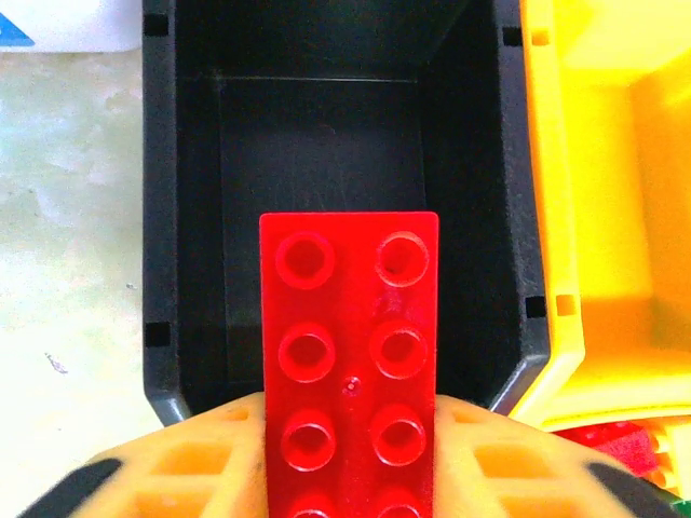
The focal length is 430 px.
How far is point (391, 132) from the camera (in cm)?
20.2
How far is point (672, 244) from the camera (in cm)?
20.9
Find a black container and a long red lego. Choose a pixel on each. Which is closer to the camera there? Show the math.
Black container: at (288, 105), depth ≈ 19.7 cm
Long red lego: at (349, 277), depth ≈ 7.0 cm
Depths: 7.0 < 19.7
Closer: long red lego
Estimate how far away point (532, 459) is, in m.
0.064
